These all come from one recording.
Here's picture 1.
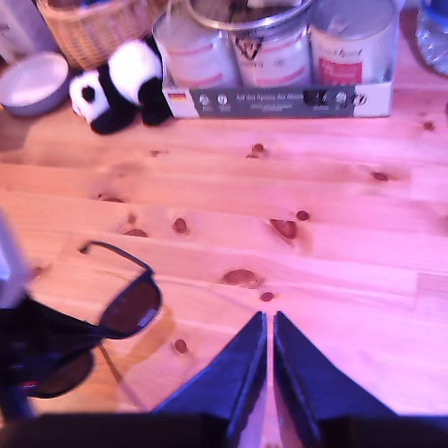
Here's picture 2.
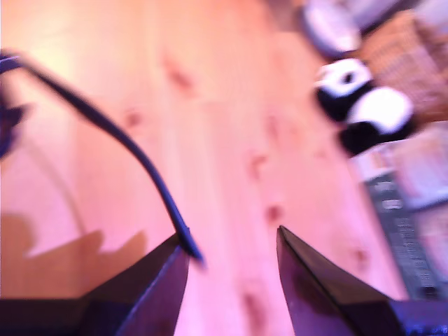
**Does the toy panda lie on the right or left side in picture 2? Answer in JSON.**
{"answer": "right"}

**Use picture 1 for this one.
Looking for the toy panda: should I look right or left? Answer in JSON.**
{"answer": "left"}

